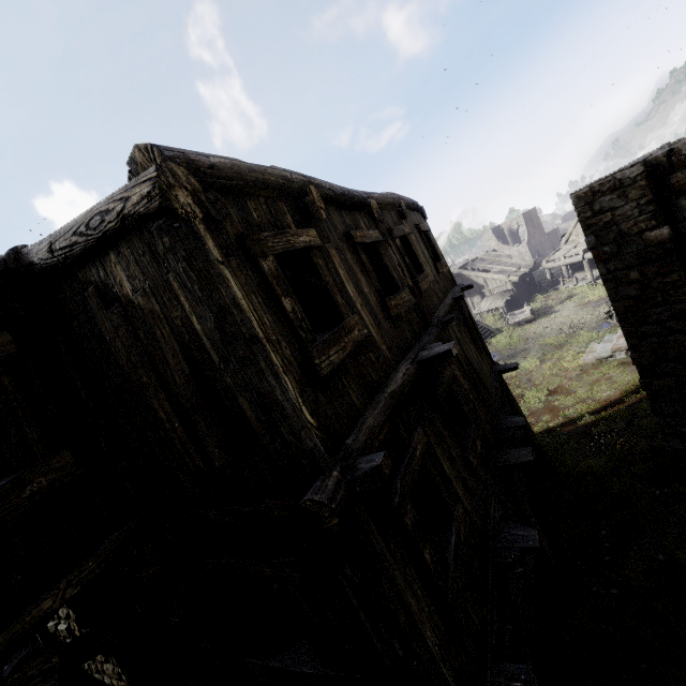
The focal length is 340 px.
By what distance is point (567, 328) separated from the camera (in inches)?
875

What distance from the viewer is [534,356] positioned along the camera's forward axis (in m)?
20.5

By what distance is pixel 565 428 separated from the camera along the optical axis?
43.6ft

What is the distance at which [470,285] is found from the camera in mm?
10188

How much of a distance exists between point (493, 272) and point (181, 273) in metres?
37.3

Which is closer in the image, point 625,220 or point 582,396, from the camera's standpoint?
point 625,220

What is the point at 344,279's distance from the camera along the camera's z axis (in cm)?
443

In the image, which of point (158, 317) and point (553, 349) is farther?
point (553, 349)

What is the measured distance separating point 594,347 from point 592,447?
8.88 metres

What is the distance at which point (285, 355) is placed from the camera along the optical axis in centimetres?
287

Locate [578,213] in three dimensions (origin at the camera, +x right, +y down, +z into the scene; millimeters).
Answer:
(5313, -2917, 7746)

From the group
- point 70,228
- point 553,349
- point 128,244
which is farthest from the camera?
point 553,349

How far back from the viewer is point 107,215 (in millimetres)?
2730

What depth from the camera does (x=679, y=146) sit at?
6426 millimetres

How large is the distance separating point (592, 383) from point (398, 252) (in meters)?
13.8

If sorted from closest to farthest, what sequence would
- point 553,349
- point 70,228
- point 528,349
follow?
point 70,228, point 553,349, point 528,349

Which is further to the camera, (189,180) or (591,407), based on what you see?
(591,407)

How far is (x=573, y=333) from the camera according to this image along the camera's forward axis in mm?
21000

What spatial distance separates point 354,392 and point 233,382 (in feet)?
4.29

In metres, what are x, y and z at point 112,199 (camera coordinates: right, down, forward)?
(-1.82, -1.13, 2.70)

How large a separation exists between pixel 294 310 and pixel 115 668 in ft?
20.4

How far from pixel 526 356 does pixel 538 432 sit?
849 cm

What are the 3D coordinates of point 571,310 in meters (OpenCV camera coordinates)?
(16.89, -2.41, 25.31)
